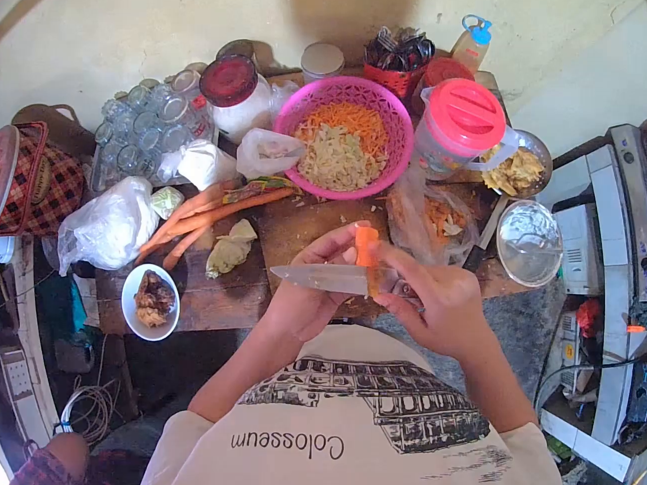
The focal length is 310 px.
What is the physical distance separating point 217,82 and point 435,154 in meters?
0.392

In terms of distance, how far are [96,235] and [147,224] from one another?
12.0 centimetres

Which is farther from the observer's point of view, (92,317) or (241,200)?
(92,317)

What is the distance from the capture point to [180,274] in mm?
616

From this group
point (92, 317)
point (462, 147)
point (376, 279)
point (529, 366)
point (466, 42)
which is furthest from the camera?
point (529, 366)

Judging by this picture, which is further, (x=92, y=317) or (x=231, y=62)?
(x=92, y=317)

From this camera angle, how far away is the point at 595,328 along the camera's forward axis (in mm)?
1014

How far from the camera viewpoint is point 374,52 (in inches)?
20.68

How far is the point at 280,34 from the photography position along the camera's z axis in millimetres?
557

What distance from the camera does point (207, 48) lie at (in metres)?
0.569

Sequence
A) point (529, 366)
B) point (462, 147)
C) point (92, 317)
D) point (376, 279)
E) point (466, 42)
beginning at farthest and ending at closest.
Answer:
point (529, 366)
point (92, 317)
point (466, 42)
point (462, 147)
point (376, 279)

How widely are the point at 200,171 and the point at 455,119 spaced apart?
0.435 m

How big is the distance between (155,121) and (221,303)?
446mm

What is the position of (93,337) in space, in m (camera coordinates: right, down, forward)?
(-1.063, 0.404, 1.067)

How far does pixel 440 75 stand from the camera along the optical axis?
505 millimetres

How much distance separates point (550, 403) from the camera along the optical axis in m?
1.178

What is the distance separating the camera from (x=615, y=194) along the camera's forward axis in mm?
764

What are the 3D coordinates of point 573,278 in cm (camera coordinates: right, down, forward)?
(125.1, 15.9, 116.5)

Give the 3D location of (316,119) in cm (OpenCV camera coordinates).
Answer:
(-1.9, -26.1, 61.7)

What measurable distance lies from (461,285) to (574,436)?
152.5 cm

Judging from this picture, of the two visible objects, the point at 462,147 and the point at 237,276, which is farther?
the point at 237,276

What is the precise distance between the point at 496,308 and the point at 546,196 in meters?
0.628

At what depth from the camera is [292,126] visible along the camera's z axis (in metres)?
0.607
